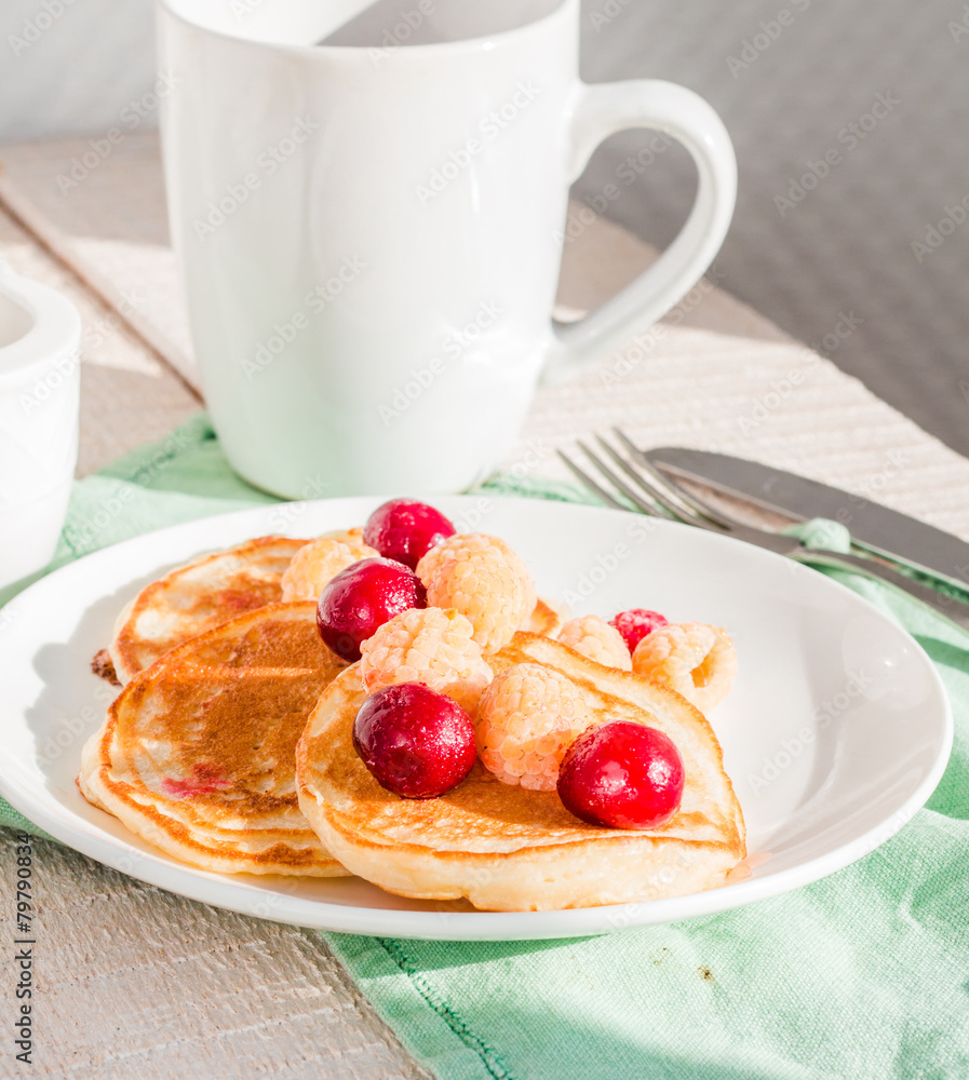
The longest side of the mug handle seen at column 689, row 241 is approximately 7.2 centimeters.
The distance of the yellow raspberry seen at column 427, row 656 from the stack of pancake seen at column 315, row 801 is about 3.3 centimeters.
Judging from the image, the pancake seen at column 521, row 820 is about 7.3 centimeters long.
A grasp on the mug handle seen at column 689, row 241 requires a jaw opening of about 3.8 centimeters.
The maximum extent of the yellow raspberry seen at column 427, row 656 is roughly 2.3 centimeters.
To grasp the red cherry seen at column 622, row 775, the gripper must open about 2.1 centimeters.
